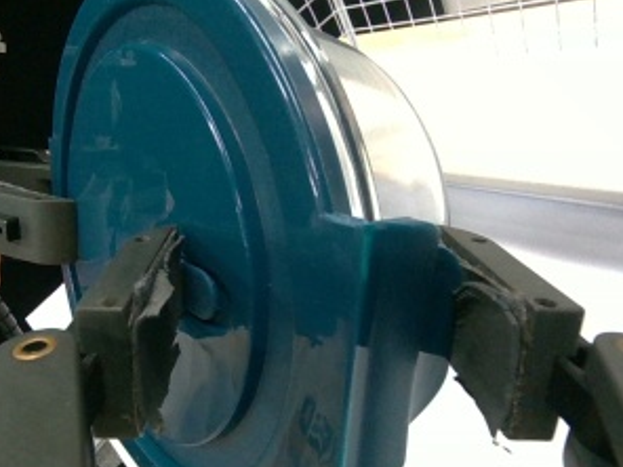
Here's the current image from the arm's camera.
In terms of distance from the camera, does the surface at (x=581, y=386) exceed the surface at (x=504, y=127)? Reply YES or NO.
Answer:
NO
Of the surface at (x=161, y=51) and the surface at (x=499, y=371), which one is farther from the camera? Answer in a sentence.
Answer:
Between the surface at (x=499, y=371) and the surface at (x=161, y=51), the greater distance from the camera belongs to the surface at (x=161, y=51).
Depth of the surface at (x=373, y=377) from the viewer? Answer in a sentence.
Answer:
Along the camera's viewing axis, the surface at (x=373, y=377) is 77 millimeters out.
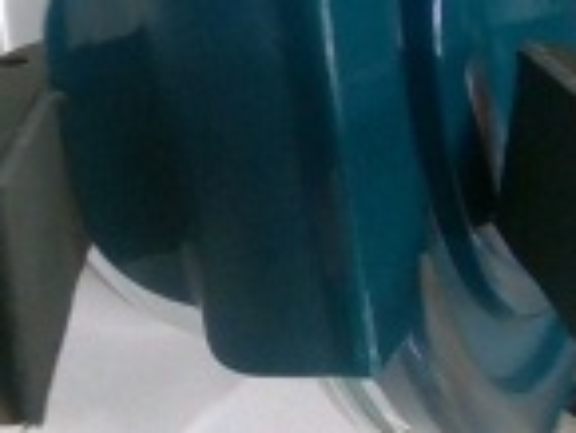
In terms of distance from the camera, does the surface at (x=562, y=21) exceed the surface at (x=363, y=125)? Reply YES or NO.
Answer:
YES
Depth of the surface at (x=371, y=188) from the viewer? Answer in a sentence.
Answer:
Along the camera's viewing axis, the surface at (x=371, y=188) is 93 millimeters out.
